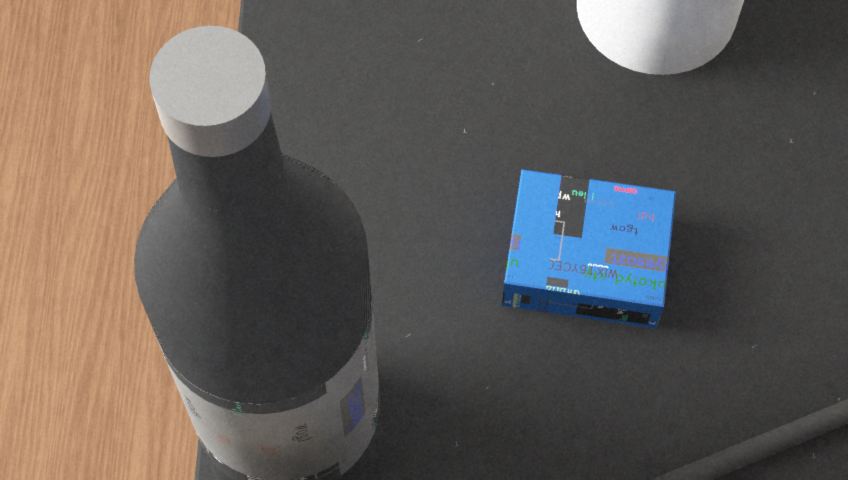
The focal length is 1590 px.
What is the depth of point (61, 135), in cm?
182.3
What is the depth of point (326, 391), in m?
0.544
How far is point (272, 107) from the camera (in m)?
0.752
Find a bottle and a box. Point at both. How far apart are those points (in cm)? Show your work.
Bottle: at (256, 278), depth ≈ 47.6 cm
Box: at (589, 249), depth ≈ 69.2 cm
Difference across the image ≈ 12.2 cm
Depth difference = 69.2 - 47.6 = 21.6 cm
Straight-line distance = sqrt(difference across the image^2 + depth difference^2) = sqrt(12.2^2 + 21.6^2) = 24.8 cm
